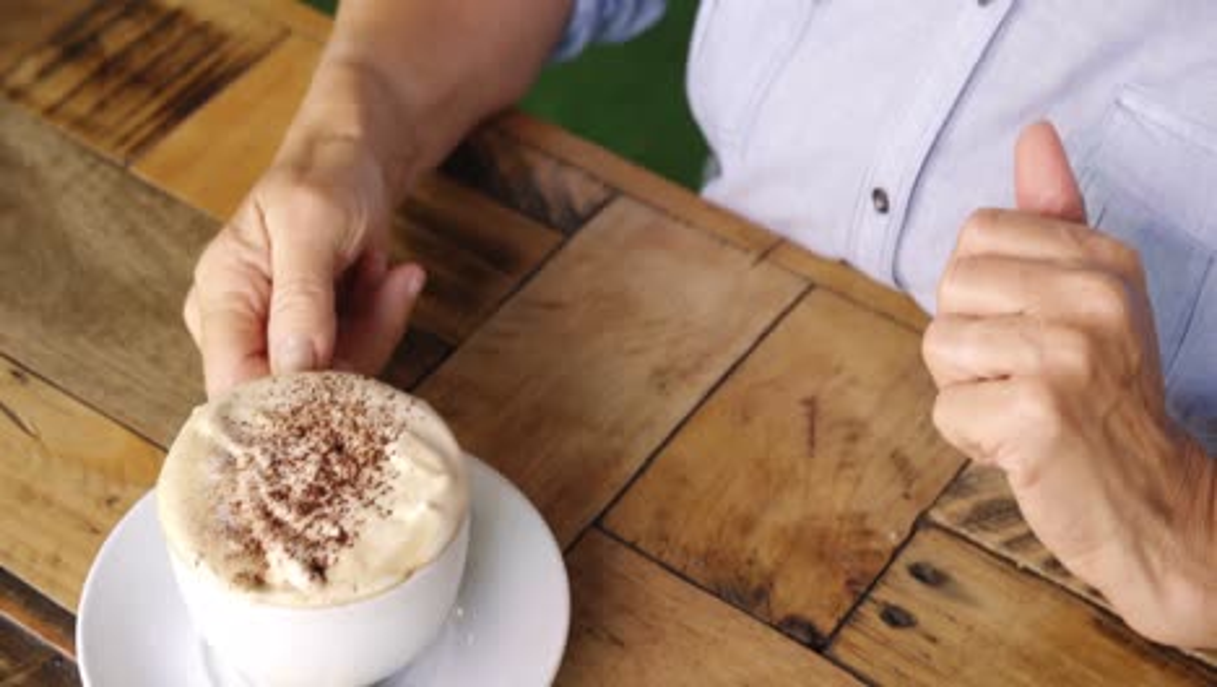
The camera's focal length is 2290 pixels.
Prompt: Can you tell if the creamy coffee foam is more than 52 cm away from the camera? Answer in JSON.
Response: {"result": true}

Prompt: Please tell me the depth of the point at (x=659, y=350) as seen from the camera. [centimeters] Answer in JSON.
Response: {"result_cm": 84.5}

Prompt: Nearer to camera: the point at (x=802, y=154), or the point at (x=1124, y=295)? Answer in JSON.
Response: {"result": "point at (x=1124, y=295)"}

Prompt: Find the depth of the point at (x=81, y=490). [centimeters] Answer in JSON.
Response: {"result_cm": 78.7}

